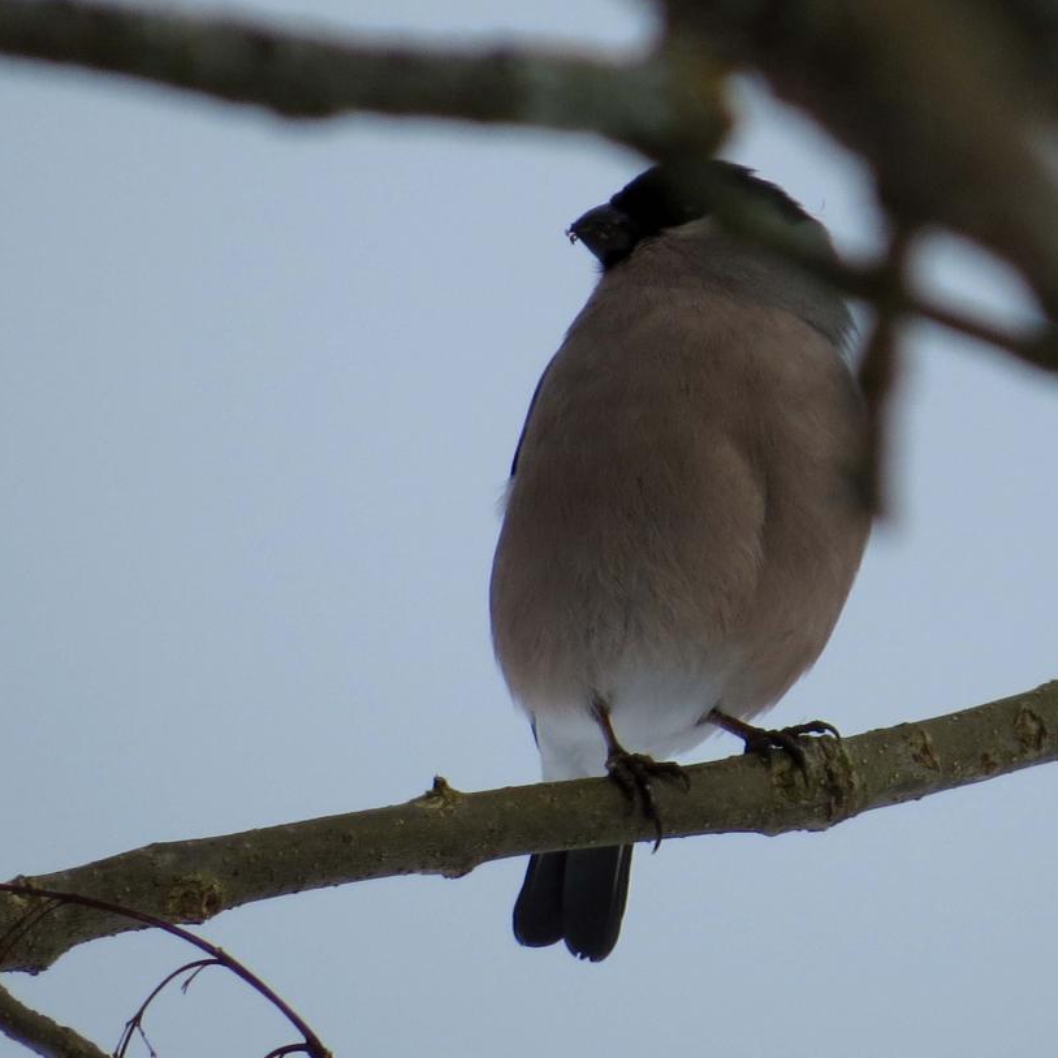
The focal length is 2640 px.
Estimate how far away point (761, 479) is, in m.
0.513
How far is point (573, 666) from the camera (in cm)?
52.5
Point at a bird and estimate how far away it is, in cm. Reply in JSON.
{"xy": [677, 502], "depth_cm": 50.6}
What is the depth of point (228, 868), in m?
0.400
